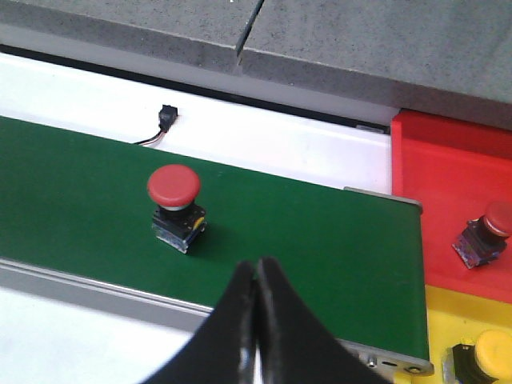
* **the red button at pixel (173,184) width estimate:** 0.038 metres.
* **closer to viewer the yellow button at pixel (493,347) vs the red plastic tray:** The yellow button.
